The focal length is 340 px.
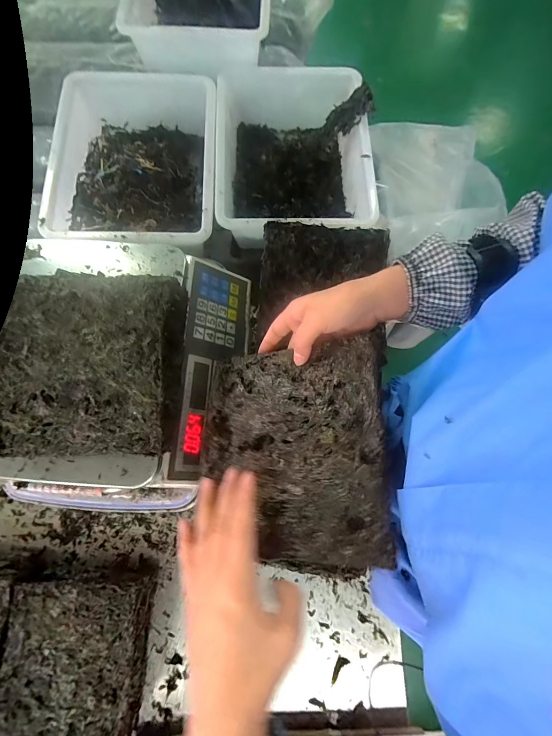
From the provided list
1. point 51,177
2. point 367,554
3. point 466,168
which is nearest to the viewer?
point 367,554

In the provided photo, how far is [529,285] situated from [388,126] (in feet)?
3.69

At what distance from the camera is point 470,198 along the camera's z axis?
1260 mm

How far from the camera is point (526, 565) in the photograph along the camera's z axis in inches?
5.98

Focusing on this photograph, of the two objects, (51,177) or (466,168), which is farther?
(466,168)

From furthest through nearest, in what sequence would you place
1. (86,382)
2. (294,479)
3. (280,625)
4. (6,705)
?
(6,705), (86,382), (294,479), (280,625)

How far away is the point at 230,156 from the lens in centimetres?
67.2

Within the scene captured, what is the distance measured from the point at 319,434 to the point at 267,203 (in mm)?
528

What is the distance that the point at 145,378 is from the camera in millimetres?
359

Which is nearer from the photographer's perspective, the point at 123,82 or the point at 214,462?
the point at 214,462

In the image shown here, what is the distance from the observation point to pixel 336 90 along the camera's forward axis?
0.67 metres

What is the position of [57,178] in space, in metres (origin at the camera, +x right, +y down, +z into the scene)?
(-0.376, -0.326, 0.585)

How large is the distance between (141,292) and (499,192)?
4.707 ft

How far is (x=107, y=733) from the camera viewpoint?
0.47 meters

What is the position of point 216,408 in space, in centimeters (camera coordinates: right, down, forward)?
(-6.3, 4.3, 36.1)

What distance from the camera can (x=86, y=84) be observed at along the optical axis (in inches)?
24.73

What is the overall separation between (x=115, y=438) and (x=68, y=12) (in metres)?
1.07

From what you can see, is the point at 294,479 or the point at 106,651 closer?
the point at 294,479

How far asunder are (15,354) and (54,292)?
0.07 m

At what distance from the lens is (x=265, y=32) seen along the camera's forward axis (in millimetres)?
610

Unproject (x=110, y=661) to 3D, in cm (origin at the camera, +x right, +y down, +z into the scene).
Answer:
(-23.6, 42.0, 48.7)

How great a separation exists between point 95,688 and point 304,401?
0.52 m

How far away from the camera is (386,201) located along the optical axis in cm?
118.0
